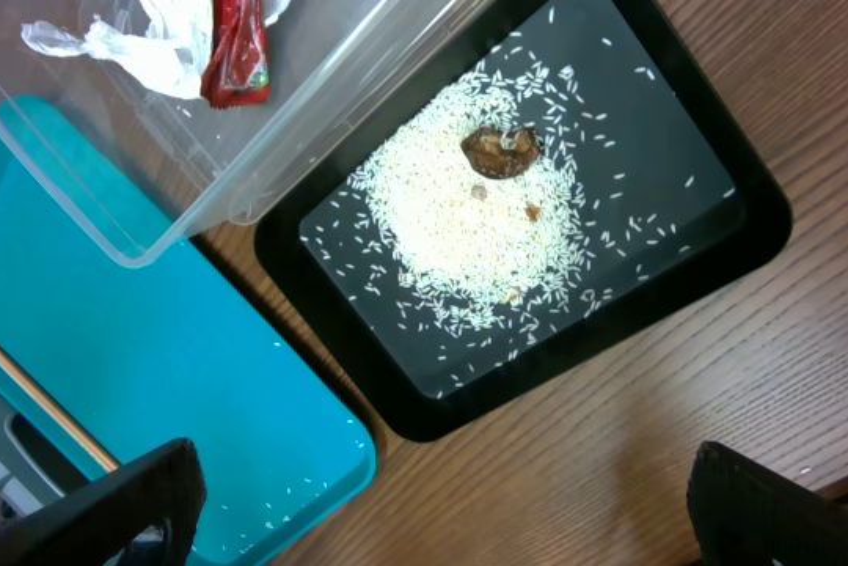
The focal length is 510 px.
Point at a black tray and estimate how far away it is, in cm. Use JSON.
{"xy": [407, 367], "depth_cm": 37.9}
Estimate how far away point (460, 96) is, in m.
0.305
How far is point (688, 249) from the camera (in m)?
0.299
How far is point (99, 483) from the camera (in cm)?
7.3
